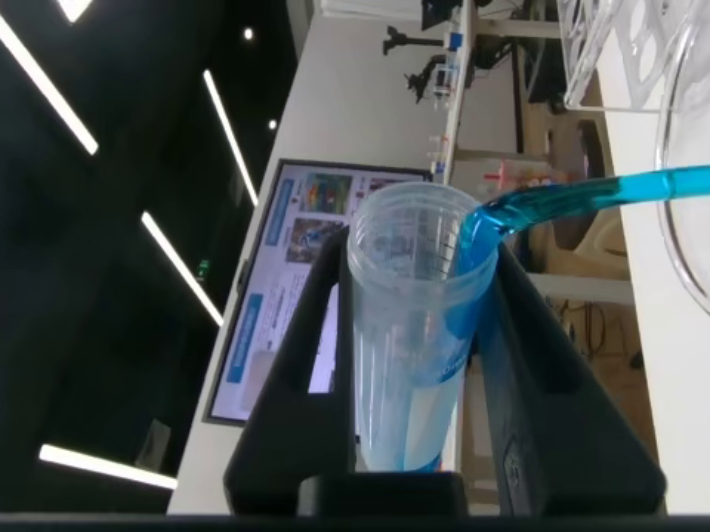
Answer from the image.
<question>Say which is more distant from the camera: the surface at (x=268, y=71) or the surface at (x=340, y=136).
(a) the surface at (x=268, y=71) (b) the surface at (x=340, y=136)</question>
<answer>(a) the surface at (x=268, y=71)</answer>
<question>Range to the surface at (x=184, y=117)?
(a) 2.97 m (b) 4.33 m</question>
<answer>(b) 4.33 m</answer>
<question>What is the distance between the camera and the surface at (x=181, y=240)?
(a) 2.38 m (b) 7.97 m (c) 1.30 m (d) 4.36 m</question>
<answer>(d) 4.36 m</answer>
<question>Is the surface at (x=28, y=76) further away from the camera than the surface at (x=704, y=142)?
(a) Yes (b) No</question>
<answer>(a) Yes</answer>
